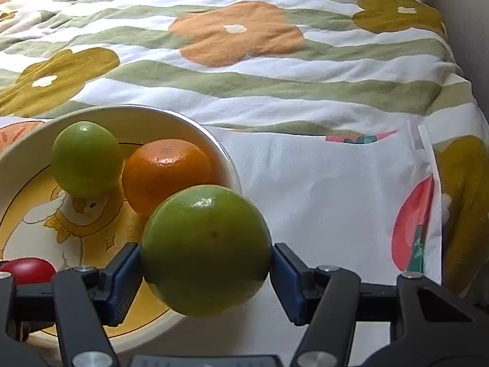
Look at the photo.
Where would you grab the bowl near <17, 211>, its right or left side, to pull it in toward the middle of the image? Format: JSON
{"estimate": "right"}
With pixel columns counted from the left edge, is the bowl near <17, 211>'s column minus the centre column negative or positive? Format: JSON
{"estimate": "negative"}
